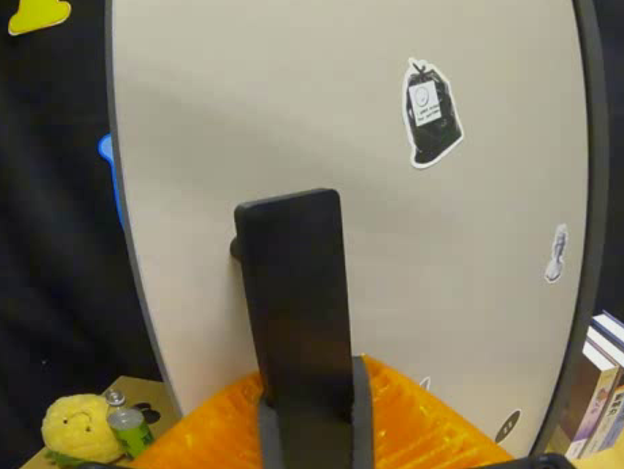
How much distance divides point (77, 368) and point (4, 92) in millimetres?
706

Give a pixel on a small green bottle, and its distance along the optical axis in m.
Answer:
(126, 423), 0.570 m

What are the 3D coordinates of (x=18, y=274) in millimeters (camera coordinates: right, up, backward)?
(-631, -123, -809)

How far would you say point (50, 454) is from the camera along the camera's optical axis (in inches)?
23.71

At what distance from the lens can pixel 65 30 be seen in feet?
2.189

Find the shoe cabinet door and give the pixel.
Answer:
(339, 76)

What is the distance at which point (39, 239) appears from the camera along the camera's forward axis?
78.0cm

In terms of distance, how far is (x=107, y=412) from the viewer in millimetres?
616

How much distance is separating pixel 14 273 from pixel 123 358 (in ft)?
1.044

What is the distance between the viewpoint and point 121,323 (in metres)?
0.848

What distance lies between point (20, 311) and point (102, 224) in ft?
1.134

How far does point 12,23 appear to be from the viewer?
0.653 meters

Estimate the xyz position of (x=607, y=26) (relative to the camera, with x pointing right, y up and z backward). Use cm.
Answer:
(69.1, 52.4, -75.1)

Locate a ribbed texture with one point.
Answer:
(420, 435)

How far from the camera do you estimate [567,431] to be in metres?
0.542

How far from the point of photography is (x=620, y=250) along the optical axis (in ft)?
3.061

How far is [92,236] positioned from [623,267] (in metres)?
1.238
